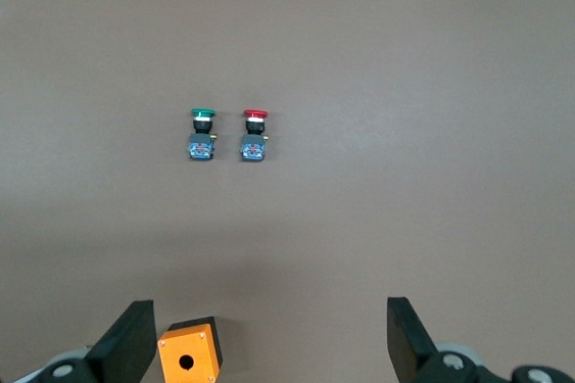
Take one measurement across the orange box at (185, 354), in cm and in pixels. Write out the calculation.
Actual span ≈ 8.5 cm
Edges: (161, 360), (219, 348)
Span in the image = √((219 − 161)² + (360 − 348)²) = 59 px
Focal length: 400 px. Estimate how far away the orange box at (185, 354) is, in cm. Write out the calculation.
Distance from the camera = focal length × actual span ÷ span in the image = 400 × 8.5 ÷ 59 = 57.6 cm
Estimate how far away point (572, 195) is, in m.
0.63
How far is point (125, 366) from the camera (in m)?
0.12
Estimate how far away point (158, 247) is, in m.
0.64
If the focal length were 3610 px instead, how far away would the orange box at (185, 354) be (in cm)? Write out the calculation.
Distance from the camera = focal length × actual span ÷ span in the image = 3610 × 8.5 ÷ 59 = 520.1 cm
